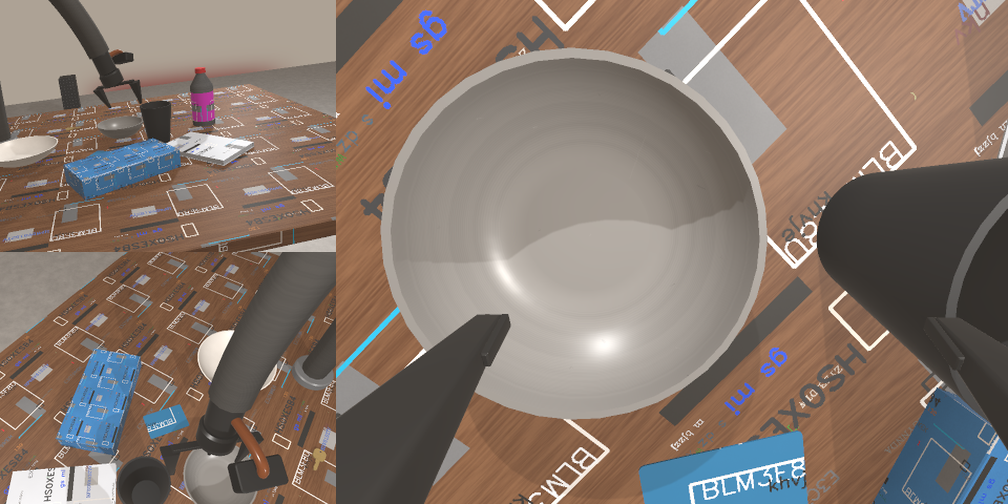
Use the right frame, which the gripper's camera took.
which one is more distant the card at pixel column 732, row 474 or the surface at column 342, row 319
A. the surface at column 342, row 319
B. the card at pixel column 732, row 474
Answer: B. the card at pixel column 732, row 474
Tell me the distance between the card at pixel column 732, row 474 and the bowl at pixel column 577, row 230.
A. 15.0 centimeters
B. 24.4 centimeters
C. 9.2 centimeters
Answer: A. 15.0 centimeters
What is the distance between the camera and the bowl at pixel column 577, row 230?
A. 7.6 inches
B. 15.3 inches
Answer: A. 7.6 inches
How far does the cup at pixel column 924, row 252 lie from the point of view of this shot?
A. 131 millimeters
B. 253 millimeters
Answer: A. 131 millimeters
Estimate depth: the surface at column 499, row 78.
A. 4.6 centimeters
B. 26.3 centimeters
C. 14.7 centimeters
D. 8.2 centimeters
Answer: C. 14.7 centimeters
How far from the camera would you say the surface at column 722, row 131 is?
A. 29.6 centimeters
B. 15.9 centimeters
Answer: B. 15.9 centimeters
